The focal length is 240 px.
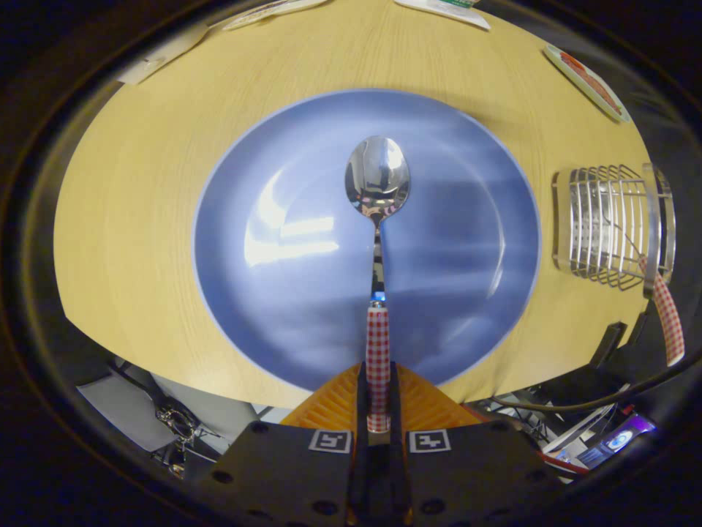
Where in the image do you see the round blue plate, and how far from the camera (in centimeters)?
[276, 307], 14.9 centimeters

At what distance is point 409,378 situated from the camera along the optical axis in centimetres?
11.1

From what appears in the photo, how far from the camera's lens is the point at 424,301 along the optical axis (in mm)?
149

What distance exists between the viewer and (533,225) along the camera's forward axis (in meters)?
0.12

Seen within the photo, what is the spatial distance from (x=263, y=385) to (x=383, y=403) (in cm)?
12.2

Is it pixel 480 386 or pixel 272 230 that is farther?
pixel 480 386

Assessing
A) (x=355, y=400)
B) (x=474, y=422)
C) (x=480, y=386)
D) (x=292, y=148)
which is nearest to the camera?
(x=474, y=422)

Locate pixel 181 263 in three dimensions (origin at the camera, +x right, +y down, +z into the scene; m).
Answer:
(-0.134, -0.002, 0.154)

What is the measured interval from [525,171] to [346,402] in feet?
0.72

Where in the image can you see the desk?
(129, 219)

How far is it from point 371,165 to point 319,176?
1.28 inches

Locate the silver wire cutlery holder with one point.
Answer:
(605, 222)

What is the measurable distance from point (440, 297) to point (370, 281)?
0.158ft

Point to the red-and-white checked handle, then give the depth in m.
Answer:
(378, 342), 0.119 m

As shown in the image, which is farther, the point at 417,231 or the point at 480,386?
the point at 480,386

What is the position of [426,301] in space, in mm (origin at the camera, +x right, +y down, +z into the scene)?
(49, 29, 148)

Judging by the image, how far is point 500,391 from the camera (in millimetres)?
177

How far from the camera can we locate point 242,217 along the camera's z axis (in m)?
0.14

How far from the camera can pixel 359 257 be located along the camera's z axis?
0.475 feet

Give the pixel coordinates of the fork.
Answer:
(667,315)

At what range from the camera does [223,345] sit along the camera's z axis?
16.8cm

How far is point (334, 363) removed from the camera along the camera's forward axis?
0.15 meters
